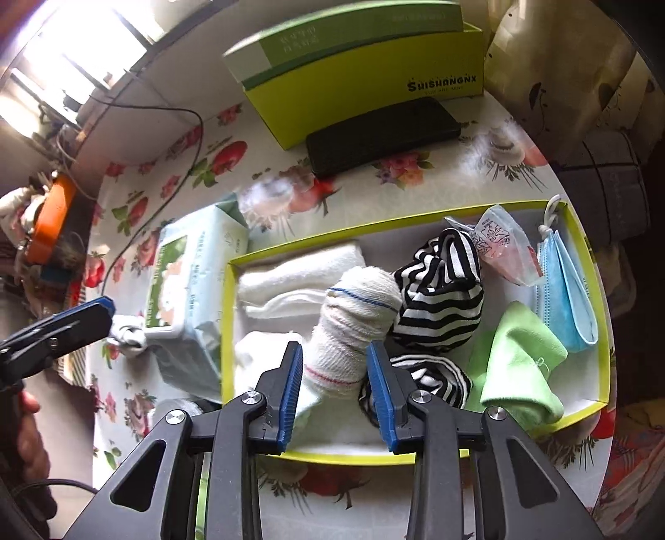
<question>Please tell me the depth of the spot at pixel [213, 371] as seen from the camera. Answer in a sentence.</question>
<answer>The estimated depth of the spot at pixel [213, 371] from the camera is 172 millimeters.</answer>
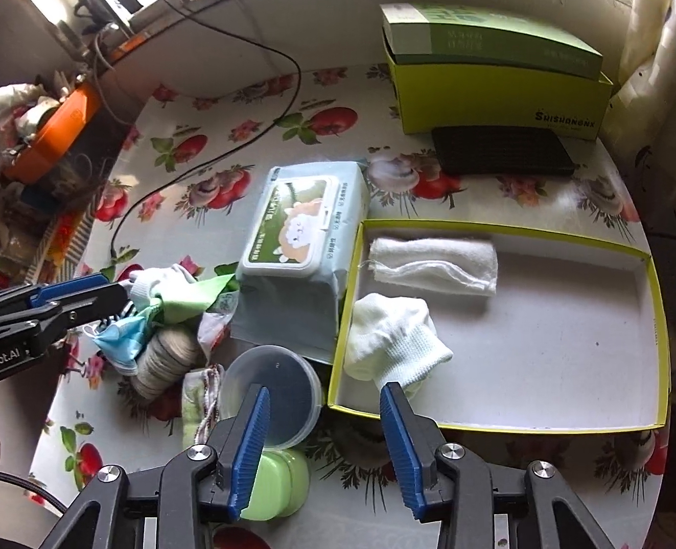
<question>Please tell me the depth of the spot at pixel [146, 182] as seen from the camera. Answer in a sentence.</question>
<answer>The estimated depth of the spot at pixel [146, 182] from the camera is 447 millimeters.</answer>
